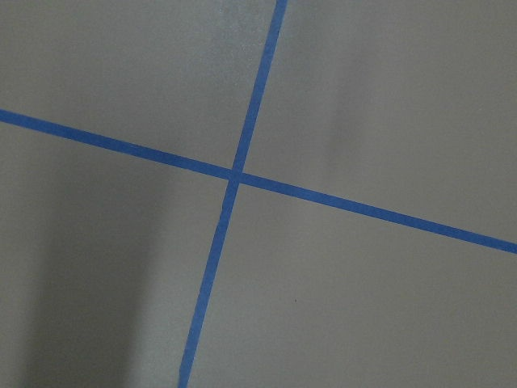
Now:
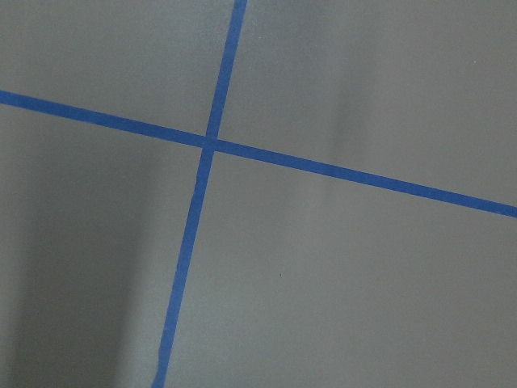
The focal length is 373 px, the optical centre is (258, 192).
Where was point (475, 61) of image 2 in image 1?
[478, 109]
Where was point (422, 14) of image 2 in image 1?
[431, 65]
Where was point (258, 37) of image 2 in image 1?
[283, 81]
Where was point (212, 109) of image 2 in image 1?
[239, 145]
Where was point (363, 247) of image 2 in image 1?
[372, 276]
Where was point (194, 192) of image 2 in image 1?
[219, 220]
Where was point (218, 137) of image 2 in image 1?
[243, 171]
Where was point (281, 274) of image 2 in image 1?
[296, 298]
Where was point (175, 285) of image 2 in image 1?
[198, 306]
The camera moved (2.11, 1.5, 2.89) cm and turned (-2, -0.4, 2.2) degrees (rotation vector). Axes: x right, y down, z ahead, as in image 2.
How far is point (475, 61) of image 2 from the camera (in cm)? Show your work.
Same point in image 1: (478, 109)
Lens distortion: small
With the camera's turn undone = (478, 109) rotated by (2, 0.4, -2.2) degrees = (480, 86)
Disparity in y = 86 − 61 = 25 px
Pixels from centre = 86 − 192 = -106 px
Depth = (focal length × move down − pixels from centre × move ahead) / disparity = (373 × 1.5 − (-106) × 2.89) / 25 = (559.5 − (-306.34)) / 25 = 865.84 / 25 = 34.6 cm
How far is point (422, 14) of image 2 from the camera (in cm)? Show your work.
Same point in image 1: (431, 65)
Lens distortion: small
With the camera's turn undone = (431, 65) rotated by (2, 0.4, -2.2) degrees = (431, 43)
Disparity in y = 43 − 14 = 29 px
Pixels from centre = 43 − 192 = -149 px
Depth = (focal length × move down − pixels from centre × move ahead) / disparity = (373 × 1.5 − (-149) × 2.89) / 29 = (559.5 − (-430.61)) / 29 = 990.11 / 29 = 34.1 cm
